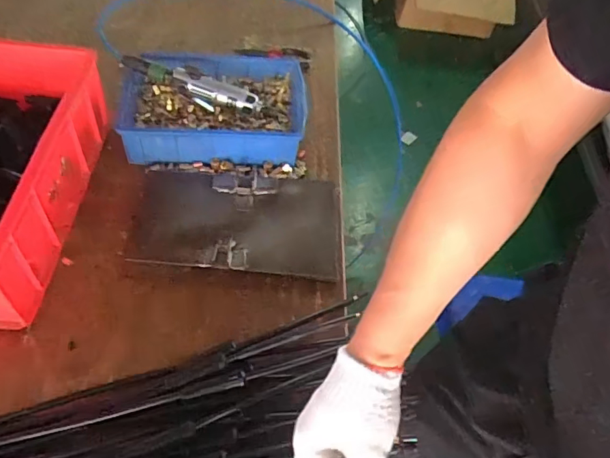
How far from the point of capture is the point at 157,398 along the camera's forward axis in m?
0.536

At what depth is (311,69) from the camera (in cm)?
102.7

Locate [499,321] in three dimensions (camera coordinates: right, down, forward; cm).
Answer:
(24.2, 11.6, 62.4)

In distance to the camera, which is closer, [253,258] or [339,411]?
[339,411]

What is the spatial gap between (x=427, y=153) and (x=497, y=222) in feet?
5.658

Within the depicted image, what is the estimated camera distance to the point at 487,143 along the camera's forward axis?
0.388 m

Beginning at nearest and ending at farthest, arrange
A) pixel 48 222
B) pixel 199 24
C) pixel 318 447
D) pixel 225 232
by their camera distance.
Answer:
pixel 318 447 < pixel 48 222 < pixel 225 232 < pixel 199 24

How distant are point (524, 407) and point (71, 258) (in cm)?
59.1

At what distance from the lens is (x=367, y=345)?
410mm

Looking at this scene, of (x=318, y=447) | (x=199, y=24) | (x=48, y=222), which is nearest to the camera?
(x=318, y=447)

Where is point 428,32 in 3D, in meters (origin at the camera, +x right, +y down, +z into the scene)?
(0.571, -0.910, 2.288)

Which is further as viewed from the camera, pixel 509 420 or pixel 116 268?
pixel 116 268

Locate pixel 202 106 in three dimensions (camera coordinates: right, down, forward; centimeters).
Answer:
(-17.7, -21.1, 83.2)

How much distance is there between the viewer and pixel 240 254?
2.273 feet

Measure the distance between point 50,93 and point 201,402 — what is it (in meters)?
0.557

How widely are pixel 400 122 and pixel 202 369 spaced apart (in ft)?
5.340

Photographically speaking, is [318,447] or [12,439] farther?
[12,439]

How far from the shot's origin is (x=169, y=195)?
0.753 m

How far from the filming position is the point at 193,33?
3.625 ft

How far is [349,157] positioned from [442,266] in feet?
4.819

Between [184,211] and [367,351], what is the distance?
0.419m

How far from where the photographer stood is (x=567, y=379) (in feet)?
1.198

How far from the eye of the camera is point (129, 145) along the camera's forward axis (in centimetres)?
76.0
